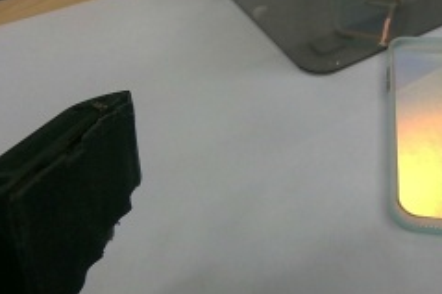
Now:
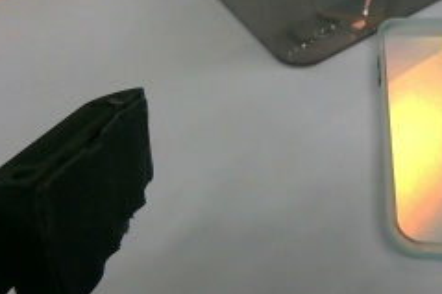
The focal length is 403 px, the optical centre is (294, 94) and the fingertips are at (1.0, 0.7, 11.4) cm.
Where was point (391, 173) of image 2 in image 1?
[395, 163]
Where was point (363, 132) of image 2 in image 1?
[373, 130]
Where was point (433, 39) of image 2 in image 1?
[437, 56]
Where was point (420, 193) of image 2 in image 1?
[422, 179]
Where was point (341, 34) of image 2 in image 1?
[356, 48]
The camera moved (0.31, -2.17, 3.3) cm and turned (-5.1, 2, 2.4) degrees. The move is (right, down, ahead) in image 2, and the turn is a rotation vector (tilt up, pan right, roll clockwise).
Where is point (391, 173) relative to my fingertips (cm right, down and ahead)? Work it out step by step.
Match in image 1: (395, 163)
Lens distortion: small
Corrected for the turn = (395, 163) rotated by (5.1, -2, -2.4) degrees = (381, 122)
Shift in y = 122 − 173 = -51 px
Pixels from centre = 122 − 94 = 28 px
Depth = (focal length × move down − pixels from centre × move ahead) / shift = (403 × (-2.17) − 28 × 3.3) / (-51) = (-874.51 − 92.4) / (-51) = -966.91 / (-51) = 19.0 cm
Right of the camera = (x − centre x) × depth / focal length = (391 − 294) × 19.0 / 403 = 4.6 cm
Down from the camera = (y − centre y) × depth / focal length = (173 − 94) × 19.0 / 403 = 3.7 cm
From the fingertips = (right, down, depth) − fingertips = (4.6, 3.7, 19.0) − (1.0, 0.7, 11.4) = (3.6, 3.0, 7.6) cm
Between the fingers? no
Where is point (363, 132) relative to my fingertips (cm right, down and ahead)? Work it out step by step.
Match in image 1: (373, 130)
Lens distortion: small
Corrected for the turn = (373, 130) rotated by (5.1, -2, -2.4) degrees = (359, 91)
Shift in y = 91 − 132 = -41 px
Pixels from centre = 91 − 94 = -3 px
Depth = (focal length × move down − pixels from centre × move ahead) / shift = (403 × (-2.17) − (-3) × 3.3) / (-41) = (-874.51 − (-9.9)) / (-41) = -864.61 / (-41) = 21.1 cm
Right of the camera = (x − centre x) × depth / focal length = (363 − 294) × 21.1 / 403 = 3.6 cm
Down from the camera = (y − centre y) × depth / focal length = (132 − 94) × 21.1 / 403 = 2.0 cm
From the fingertips = (right, down, depth) − fingertips = (3.6, 2.0, 21.1) − (1.0, 0.7, 11.4) = (2.6, 1.3, 9.7) cm
Between the fingers? no
